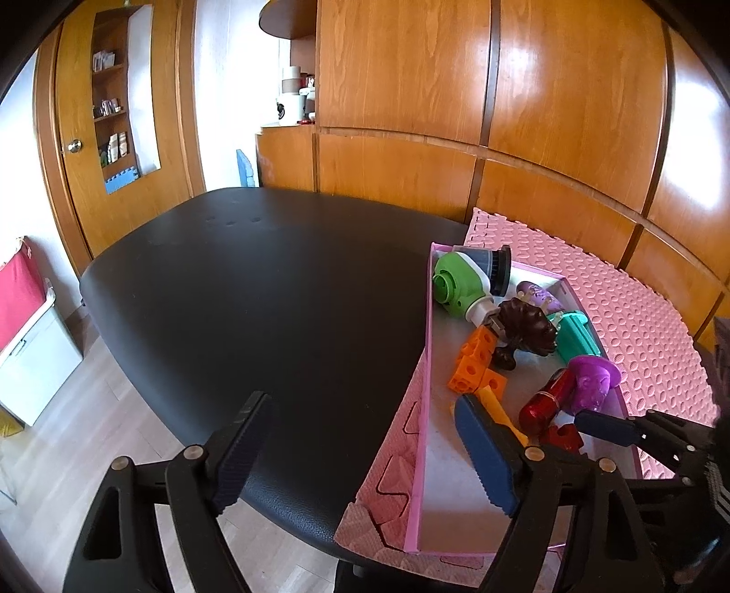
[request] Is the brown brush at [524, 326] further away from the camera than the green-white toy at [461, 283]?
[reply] no
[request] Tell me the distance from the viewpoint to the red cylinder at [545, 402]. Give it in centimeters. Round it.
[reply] 16
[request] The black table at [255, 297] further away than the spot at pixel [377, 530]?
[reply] yes
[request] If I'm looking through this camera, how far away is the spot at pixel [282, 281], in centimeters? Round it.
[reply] 35
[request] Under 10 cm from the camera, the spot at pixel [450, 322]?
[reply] no
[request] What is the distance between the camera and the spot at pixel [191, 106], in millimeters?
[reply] 1103
